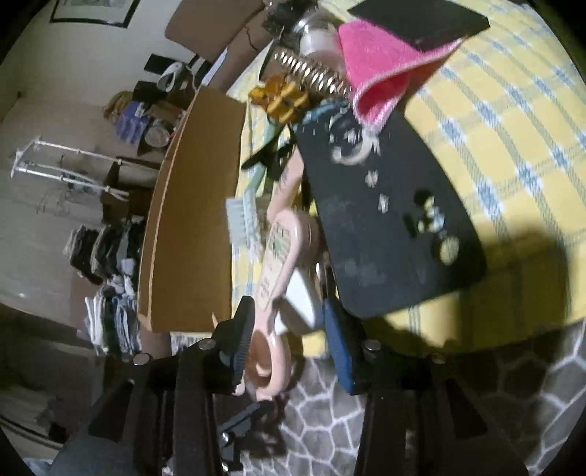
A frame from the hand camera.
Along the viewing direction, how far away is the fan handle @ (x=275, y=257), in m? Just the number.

0.135

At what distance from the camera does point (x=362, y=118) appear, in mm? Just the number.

116

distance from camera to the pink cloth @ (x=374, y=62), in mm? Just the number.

112

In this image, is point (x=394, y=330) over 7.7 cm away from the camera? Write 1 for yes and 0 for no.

1

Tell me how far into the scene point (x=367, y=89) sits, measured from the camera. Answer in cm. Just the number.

10.6

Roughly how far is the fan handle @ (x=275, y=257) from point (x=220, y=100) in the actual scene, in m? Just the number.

0.309

